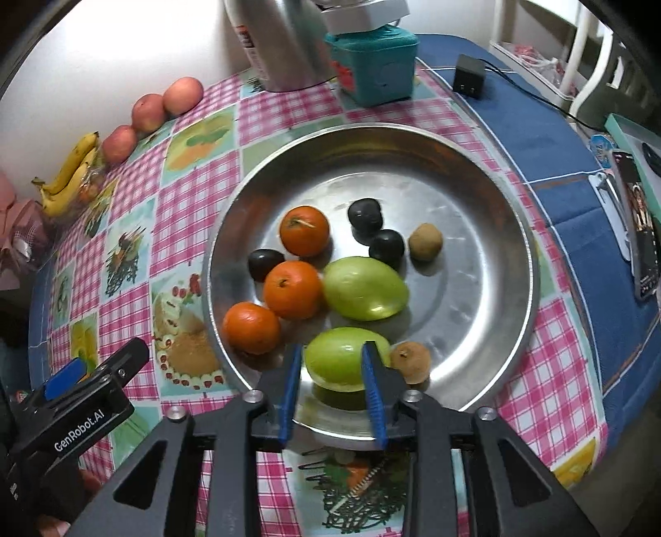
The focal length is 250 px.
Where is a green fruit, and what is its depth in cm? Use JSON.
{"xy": [361, 288], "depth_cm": 13.9}
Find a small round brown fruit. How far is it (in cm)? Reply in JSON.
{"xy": [412, 358], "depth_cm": 13.4}
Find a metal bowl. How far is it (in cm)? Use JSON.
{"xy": [471, 308], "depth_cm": 15.3}
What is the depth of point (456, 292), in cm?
15.9
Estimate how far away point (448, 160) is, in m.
0.163
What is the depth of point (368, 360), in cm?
10.5
